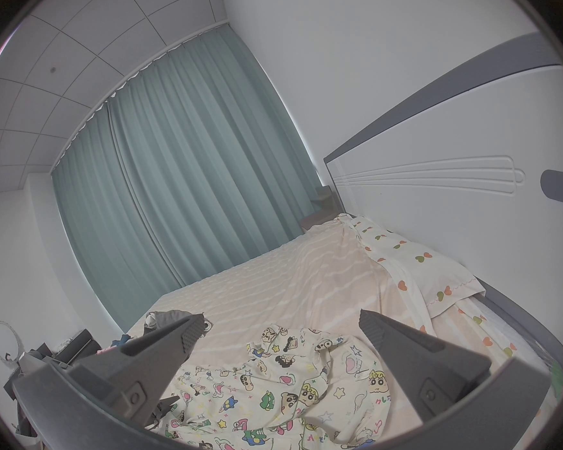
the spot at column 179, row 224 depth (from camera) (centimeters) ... 146.9
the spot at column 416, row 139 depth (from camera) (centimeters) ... 31.1
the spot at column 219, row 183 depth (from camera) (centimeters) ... 145.4
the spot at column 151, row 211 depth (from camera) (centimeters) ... 141.9
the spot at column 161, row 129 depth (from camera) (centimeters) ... 129.8
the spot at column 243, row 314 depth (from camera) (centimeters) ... 63.4
